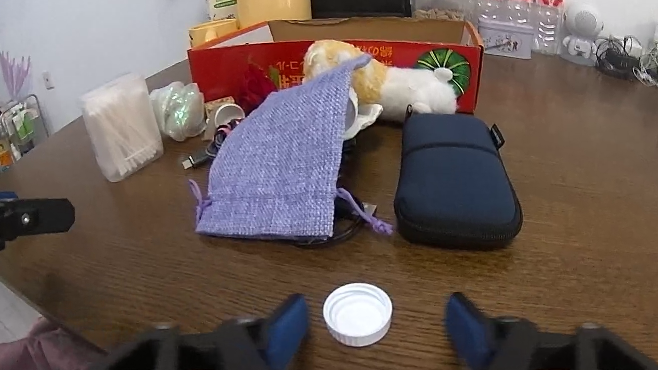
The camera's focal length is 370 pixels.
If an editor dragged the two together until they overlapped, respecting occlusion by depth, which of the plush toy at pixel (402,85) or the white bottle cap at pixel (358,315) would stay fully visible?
the white bottle cap
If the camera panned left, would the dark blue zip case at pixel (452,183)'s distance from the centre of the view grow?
yes
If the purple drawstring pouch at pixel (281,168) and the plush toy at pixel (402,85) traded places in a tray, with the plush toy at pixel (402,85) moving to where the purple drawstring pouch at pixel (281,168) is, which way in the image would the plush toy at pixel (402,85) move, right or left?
left
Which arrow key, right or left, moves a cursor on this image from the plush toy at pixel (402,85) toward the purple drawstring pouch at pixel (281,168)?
left
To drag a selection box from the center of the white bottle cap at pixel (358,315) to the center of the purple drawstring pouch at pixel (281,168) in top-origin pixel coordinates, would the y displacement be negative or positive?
negative
